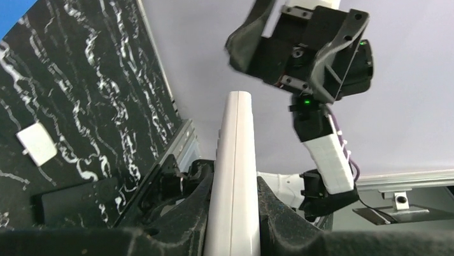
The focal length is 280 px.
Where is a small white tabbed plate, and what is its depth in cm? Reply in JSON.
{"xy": [33, 136], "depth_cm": 34.7}
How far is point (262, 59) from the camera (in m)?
0.317
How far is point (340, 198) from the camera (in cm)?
56.0
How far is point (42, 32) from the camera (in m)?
0.382
